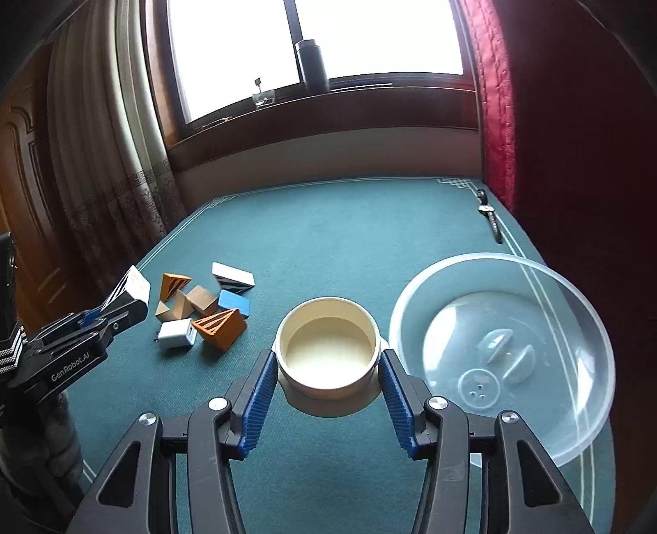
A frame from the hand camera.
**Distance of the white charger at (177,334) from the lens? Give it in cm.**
Its depth is about 25.0 cm.

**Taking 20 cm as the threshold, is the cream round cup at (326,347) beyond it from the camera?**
No.

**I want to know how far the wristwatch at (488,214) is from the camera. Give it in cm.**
Approximately 35.4 cm.

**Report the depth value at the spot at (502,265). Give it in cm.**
That's 23.7 cm.

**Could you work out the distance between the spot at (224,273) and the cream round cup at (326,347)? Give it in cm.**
Close to 23.2 cm.

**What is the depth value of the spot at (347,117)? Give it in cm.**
Roughly 55.1 cm from the viewpoint.

